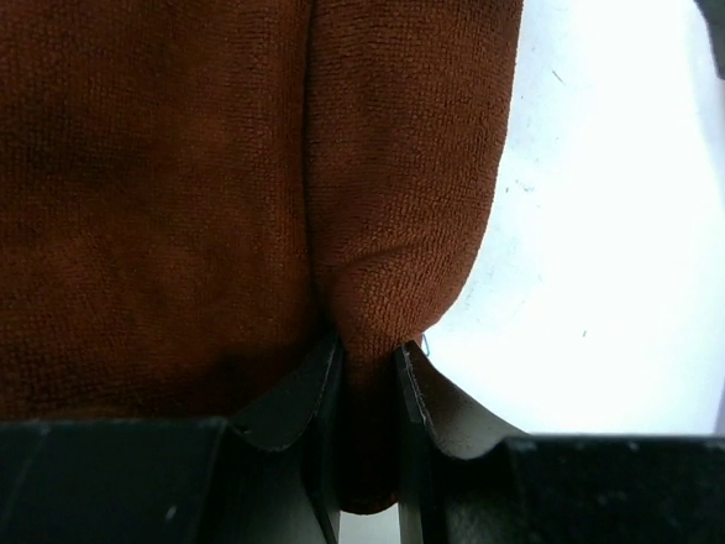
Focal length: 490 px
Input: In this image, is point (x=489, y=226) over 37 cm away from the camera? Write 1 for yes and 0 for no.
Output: 0
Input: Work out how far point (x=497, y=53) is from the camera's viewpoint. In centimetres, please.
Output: 12.6 cm
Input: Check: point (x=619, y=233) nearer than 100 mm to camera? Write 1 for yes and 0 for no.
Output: 0
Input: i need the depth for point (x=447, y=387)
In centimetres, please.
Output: 9.6 cm
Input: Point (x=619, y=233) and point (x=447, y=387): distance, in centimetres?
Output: 24.6 cm
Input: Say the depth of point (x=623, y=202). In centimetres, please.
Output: 29.2 cm
